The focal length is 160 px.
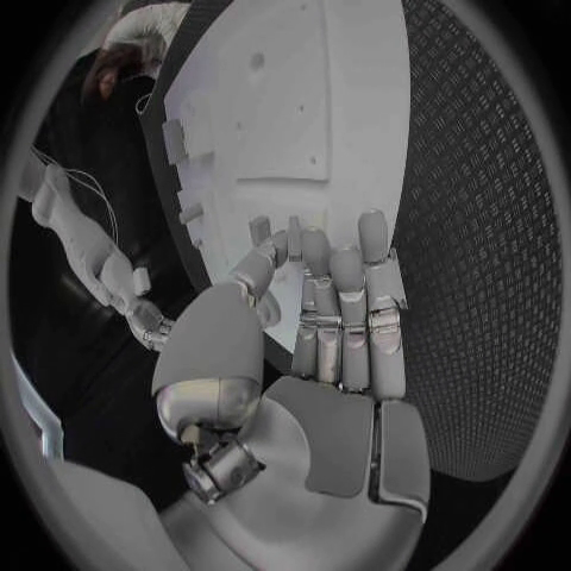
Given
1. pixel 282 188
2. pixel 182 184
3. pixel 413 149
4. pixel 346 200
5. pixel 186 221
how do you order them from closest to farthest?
pixel 413 149 → pixel 346 200 → pixel 282 188 → pixel 186 221 → pixel 182 184

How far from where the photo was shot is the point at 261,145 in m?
0.117

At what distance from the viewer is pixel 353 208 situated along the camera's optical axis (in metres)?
0.106

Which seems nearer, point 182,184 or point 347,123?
point 347,123

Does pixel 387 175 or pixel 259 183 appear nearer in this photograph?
pixel 387 175

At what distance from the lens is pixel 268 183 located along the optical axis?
14.1cm

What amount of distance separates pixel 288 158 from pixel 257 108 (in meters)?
0.048

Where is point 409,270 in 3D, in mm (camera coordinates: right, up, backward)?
(91, 9, -100)

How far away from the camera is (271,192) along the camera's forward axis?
144mm

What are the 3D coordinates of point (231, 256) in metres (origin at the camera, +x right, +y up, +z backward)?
(-0.092, 0.037, -0.247)

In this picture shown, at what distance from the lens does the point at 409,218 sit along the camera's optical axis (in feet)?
0.282

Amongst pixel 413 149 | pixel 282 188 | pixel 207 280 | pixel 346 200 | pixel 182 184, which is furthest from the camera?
pixel 207 280

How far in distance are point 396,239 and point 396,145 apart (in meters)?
0.052

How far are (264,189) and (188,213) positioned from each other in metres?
0.138

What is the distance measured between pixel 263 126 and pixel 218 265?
0.248 m

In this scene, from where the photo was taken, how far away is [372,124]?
0.233ft

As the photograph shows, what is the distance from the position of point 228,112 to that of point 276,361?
37.5 centimetres

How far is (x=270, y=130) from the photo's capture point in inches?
4.12

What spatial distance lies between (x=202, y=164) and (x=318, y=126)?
7.46 inches

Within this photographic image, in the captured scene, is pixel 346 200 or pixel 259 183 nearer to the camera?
pixel 346 200

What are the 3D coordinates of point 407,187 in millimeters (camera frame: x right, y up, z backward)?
(77, 51, -79)

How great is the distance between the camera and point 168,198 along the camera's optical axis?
1.220 feet

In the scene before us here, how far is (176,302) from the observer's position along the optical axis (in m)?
1.138
